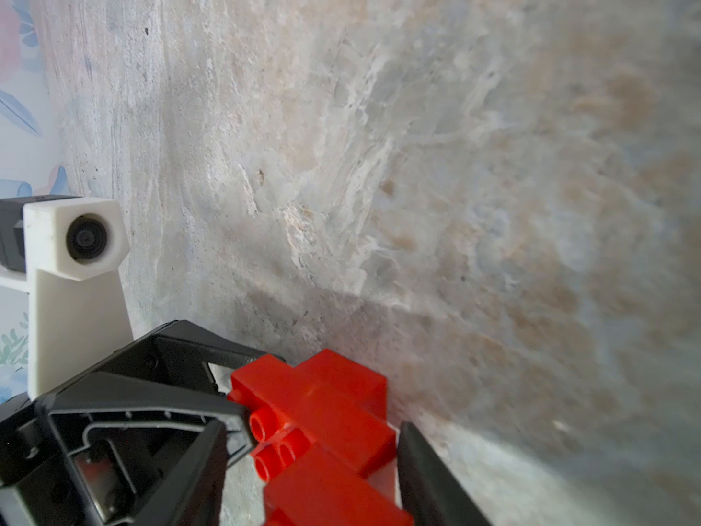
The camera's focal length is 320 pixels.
I want to know how far the spot at <263, 274> is from the camera.
Around 163 millimeters

depth of the spot at <193, 429>
Around 114 millimeters

Now find how far the spot at <193, 429> is from the spot at <588, 100>.
Around 145 millimeters

closer one? the spot at <588, 100> / the spot at <505, 507>
The spot at <588, 100>

